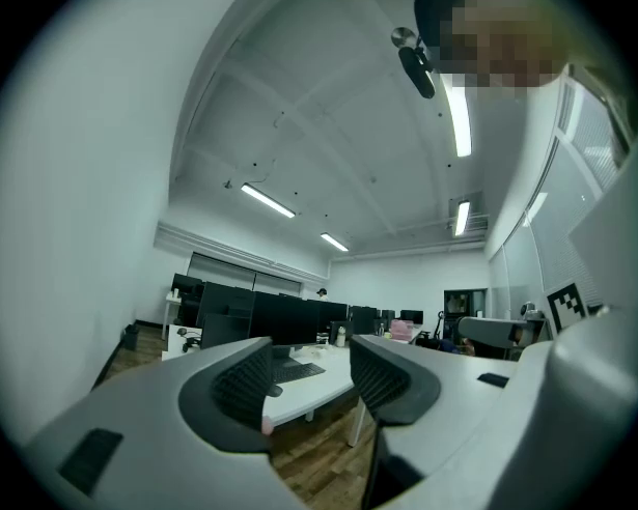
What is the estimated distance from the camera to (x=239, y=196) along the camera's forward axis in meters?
3.456

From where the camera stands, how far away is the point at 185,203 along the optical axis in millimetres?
2740

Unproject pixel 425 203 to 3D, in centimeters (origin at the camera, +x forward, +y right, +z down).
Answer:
(313.3, 245.8, -120.0)

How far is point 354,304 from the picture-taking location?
16.466 feet

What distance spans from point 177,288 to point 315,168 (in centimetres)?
354.3

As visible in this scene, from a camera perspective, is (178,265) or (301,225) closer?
(178,265)

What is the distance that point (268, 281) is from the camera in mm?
4611

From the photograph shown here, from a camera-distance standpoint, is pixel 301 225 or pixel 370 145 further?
pixel 301 225

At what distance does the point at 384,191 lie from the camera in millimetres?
3047

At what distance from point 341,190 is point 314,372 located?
3.247 metres

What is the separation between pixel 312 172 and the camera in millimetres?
2835

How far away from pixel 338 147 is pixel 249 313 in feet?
8.595

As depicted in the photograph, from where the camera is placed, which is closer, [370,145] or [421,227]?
[370,145]

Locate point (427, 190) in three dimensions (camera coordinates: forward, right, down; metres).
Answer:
(2.764, 2.260, -1.364)

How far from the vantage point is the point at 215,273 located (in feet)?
11.367

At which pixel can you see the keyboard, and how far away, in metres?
(296, 370), 0.764 metres

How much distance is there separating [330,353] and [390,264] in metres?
4.191

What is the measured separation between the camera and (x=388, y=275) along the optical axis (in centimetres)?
468.4
